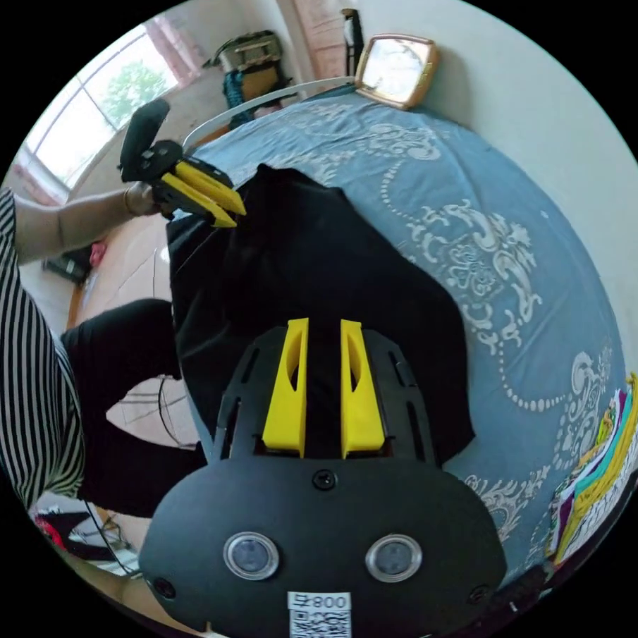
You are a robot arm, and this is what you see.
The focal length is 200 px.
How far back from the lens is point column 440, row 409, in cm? Depth: 22.8 centimeters.
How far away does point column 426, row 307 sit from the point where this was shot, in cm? Point column 426, row 307 sits about 27.3 centimeters away.
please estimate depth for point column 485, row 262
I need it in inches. Estimated at 11.2 inches.
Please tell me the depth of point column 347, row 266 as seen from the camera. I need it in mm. Looks like 316 millimeters.
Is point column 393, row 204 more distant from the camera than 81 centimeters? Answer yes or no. no
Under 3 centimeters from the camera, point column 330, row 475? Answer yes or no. no
